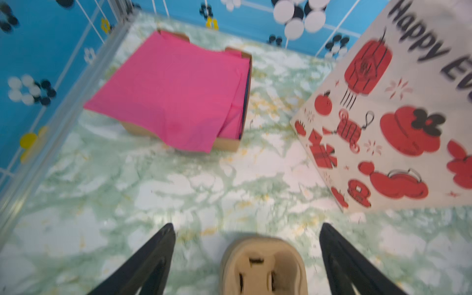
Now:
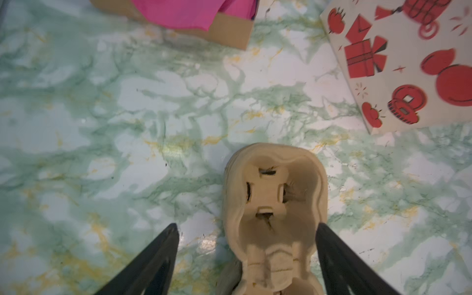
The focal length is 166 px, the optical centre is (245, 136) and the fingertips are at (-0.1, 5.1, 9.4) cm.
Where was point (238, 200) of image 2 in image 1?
[232, 294]
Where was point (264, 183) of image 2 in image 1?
[254, 272]
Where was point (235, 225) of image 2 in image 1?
out of view
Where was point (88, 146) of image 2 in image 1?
[105, 246]
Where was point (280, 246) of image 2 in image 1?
out of view
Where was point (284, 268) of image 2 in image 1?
out of view
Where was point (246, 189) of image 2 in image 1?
[238, 283]
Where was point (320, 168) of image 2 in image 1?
[298, 257]
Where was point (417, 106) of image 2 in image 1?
[366, 195]
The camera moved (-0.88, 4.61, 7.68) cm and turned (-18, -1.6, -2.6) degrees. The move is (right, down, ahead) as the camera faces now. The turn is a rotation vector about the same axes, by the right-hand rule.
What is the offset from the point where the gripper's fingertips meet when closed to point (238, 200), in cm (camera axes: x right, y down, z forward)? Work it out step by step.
Same point in image 1: (232, 294)
Lens distortion: small, but non-square pixels can throw off triangulation
Depth by eye ≈ 15.3 cm
Right of the camera ≈ -0.7 cm
Down from the camera ≈ 5.6 cm
From the fingertips = (right, down, depth) - fingertips = (-0.7, 5.6, 15.3) - (-0.1, 5.1, 9.4) = (-0.6, 0.5, 5.9) cm
Between the fingers? no
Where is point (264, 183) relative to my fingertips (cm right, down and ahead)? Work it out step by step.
Same point in image 1: (254, 272)
Lens distortion: small, but non-square pixels can throw off triangulation
Depth by eye ≈ 20.3 cm
Right of the camera ≈ 2.3 cm
Down from the camera ≈ 5.3 cm
From the fingertips = (right, down, depth) - fingertips = (2.3, 5.3, 20.3) - (-0.1, 5.1, 9.4) = (2.4, 0.2, 10.9) cm
Between the fingers? no
